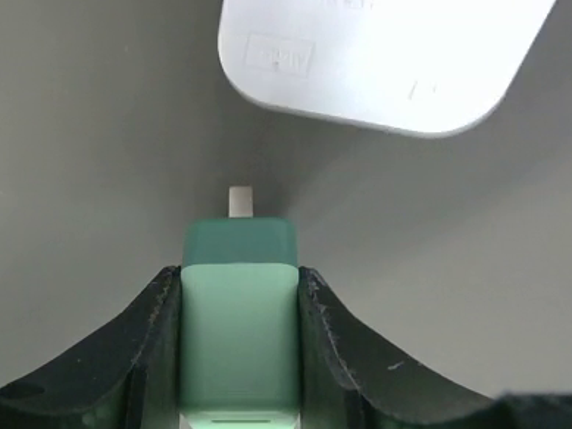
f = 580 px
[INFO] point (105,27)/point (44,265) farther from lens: point (44,265)
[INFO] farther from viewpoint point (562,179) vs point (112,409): point (562,179)
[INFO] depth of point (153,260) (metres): 0.175
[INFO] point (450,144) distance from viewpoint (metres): 0.157
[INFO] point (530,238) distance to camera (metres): 0.175
